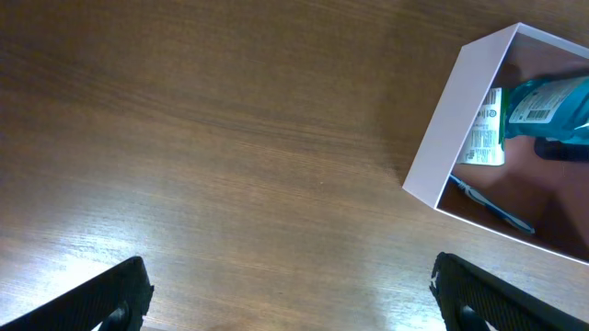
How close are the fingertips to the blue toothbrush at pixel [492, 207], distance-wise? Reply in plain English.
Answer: Close to 39.6 cm.
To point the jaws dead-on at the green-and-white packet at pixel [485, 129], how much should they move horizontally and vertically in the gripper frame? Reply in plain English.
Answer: The gripper should go 21.7 cm to the right and 3.9 cm down.
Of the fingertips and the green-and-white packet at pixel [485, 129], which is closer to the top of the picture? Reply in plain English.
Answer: The green-and-white packet at pixel [485, 129] is nearer the top of the picture than the fingertips.
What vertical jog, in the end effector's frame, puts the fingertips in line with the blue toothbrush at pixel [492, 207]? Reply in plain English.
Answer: The up/down move of the end effector in its own frame that lines it up with the blue toothbrush at pixel [492, 207] is 14.9 cm down.
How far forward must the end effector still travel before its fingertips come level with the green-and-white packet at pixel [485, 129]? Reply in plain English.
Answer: That'd be 25.3 cm.
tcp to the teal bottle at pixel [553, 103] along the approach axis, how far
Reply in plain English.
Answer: About 21.8 cm, forward only.
